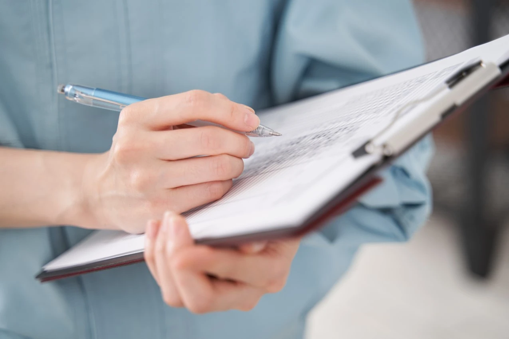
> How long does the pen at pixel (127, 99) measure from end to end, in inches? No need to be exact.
around 6 in
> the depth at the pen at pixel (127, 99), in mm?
around 436 mm
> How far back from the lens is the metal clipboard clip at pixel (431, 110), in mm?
around 325 mm
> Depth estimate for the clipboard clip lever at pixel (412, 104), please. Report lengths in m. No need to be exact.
around 0.34 m
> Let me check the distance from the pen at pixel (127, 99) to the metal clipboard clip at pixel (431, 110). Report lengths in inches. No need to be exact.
around 8 in
